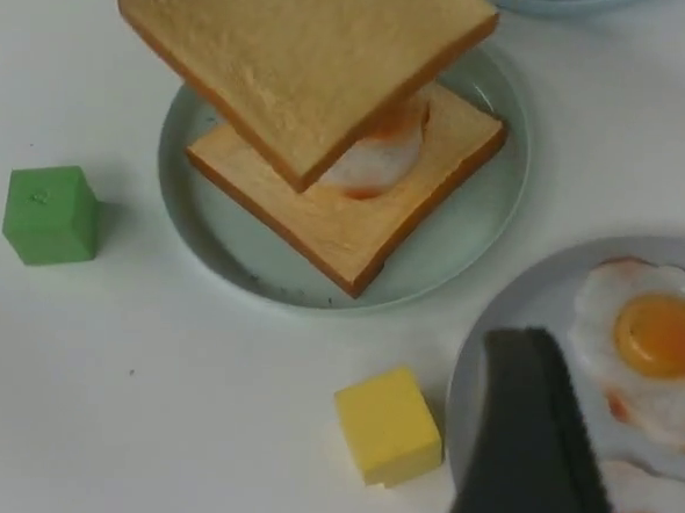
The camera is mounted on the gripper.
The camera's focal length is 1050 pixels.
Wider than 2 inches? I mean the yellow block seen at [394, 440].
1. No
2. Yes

1. No

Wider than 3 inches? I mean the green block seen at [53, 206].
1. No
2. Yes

1. No

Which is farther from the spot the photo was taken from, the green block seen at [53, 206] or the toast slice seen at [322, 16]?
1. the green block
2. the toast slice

1. the green block

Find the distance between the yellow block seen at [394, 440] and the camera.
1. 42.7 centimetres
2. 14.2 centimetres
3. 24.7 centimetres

1. 42.7 centimetres

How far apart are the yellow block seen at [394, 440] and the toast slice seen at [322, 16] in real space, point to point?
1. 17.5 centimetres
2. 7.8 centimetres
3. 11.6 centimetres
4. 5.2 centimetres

1. 17.5 centimetres

